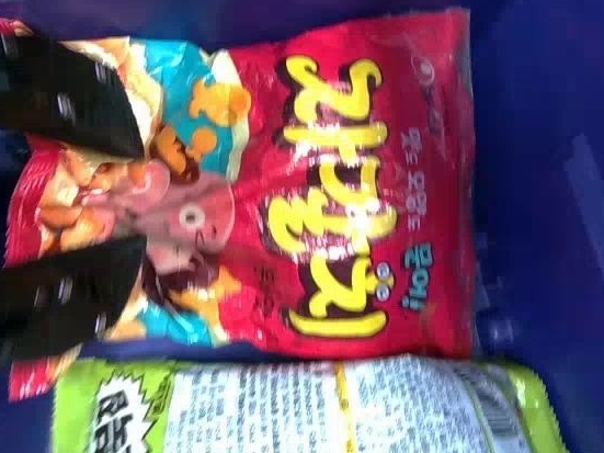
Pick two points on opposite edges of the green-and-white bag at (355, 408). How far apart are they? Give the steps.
True span ~ 23.8 cm
Opposite edges: (52, 408), (551, 408)
Span in pixels = 551 - 52 = 499 px
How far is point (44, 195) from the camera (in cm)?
18.6
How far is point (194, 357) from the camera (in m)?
0.21
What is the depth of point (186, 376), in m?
0.20
